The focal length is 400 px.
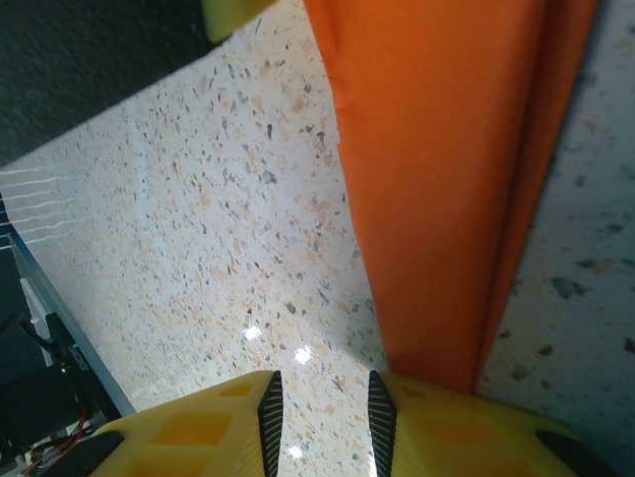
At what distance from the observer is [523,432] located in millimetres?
60

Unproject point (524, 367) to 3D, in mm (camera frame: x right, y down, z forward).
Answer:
(36, 22, 67)

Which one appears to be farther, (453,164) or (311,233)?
(311,233)

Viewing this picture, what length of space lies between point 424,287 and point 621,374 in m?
0.03

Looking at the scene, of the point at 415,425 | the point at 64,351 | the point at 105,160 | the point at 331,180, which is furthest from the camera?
the point at 64,351

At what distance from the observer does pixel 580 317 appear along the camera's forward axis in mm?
59

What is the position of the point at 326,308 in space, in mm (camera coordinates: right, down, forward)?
(2, 18, 101)

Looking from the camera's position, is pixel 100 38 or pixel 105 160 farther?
pixel 105 160

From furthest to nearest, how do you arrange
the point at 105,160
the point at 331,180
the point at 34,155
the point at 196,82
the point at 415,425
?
1. the point at 34,155
2. the point at 105,160
3. the point at 196,82
4. the point at 331,180
5. the point at 415,425

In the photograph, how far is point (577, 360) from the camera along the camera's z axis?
0.199ft

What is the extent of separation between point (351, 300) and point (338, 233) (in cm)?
1.6

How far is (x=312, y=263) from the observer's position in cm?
10.1

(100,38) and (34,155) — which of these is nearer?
(100,38)

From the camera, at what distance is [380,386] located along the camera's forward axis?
0.264ft

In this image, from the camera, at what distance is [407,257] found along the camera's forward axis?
0.247ft

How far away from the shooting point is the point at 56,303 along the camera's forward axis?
442 mm

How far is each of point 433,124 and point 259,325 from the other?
8.8cm

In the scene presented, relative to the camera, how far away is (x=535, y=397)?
67 millimetres

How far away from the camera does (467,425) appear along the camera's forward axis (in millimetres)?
66

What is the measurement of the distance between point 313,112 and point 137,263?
5.85 inches

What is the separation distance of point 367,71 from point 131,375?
0.902 feet

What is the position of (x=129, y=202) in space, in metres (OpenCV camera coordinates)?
(-0.087, -0.016, 0.184)

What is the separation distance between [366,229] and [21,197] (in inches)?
18.11
